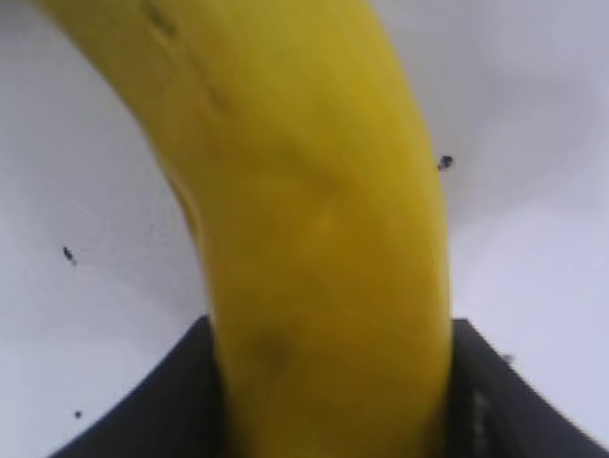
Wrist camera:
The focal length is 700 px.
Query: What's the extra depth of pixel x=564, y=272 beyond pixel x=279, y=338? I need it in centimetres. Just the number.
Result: 4.7
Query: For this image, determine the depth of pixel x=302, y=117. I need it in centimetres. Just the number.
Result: 8.9
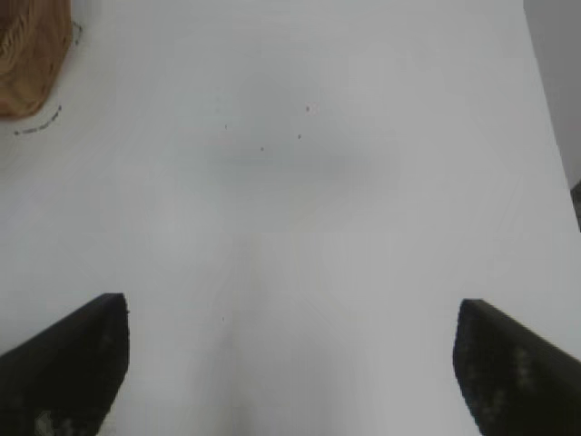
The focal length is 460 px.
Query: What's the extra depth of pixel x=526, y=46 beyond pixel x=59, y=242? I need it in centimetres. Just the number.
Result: 8.6
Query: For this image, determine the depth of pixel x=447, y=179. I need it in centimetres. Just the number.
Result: 40.1
